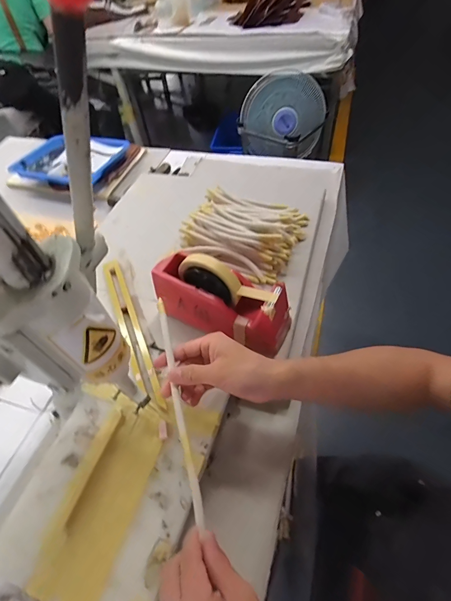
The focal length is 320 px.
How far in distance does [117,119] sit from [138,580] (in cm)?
220.7

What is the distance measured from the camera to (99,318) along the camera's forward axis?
0.26 m

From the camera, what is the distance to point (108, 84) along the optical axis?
1792 mm

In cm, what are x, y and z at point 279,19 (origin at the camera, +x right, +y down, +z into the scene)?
(25.1, -130.8, 151.0)

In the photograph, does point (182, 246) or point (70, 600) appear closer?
point (70, 600)

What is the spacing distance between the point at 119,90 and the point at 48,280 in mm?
2016

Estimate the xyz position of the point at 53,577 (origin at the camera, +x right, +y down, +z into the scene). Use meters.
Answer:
(-0.181, 0.290, 0.341)

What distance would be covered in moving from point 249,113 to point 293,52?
1.075 ft

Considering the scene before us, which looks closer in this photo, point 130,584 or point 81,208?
point 81,208

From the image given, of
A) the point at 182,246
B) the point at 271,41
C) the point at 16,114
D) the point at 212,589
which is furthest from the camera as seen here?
the point at 16,114

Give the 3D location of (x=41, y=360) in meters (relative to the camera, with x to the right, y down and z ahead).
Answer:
(-0.147, 0.048, 0.259)

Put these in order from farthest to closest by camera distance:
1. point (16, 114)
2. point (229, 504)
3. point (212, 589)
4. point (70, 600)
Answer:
point (16, 114)
point (229, 504)
point (70, 600)
point (212, 589)

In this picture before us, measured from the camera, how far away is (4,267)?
0.690 feet

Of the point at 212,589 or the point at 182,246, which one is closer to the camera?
the point at 212,589

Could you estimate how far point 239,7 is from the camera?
1.74 meters

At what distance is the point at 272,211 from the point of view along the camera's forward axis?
61.3 cm

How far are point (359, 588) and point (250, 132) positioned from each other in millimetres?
1633

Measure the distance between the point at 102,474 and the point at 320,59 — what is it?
5.986 feet

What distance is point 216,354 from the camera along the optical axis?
385 mm

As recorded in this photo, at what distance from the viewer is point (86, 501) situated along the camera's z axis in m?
0.38

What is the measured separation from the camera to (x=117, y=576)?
1.114 feet

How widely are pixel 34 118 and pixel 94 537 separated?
6.658ft

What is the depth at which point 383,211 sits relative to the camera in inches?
67.03
